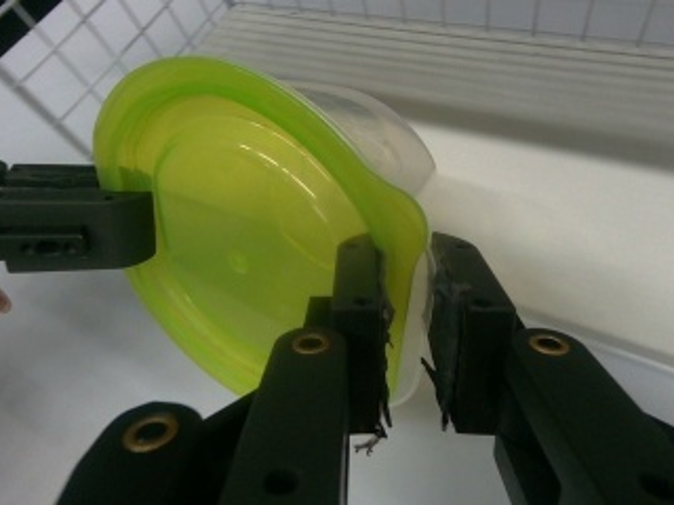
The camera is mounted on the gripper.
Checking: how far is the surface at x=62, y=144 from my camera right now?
Approx. 0.322m.
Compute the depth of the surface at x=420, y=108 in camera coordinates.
Approx. 0.236m.
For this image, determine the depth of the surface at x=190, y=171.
Approx. 0.139m.
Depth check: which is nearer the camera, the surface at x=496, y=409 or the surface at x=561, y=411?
The surface at x=561, y=411.
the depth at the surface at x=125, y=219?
Approx. 0.121m.
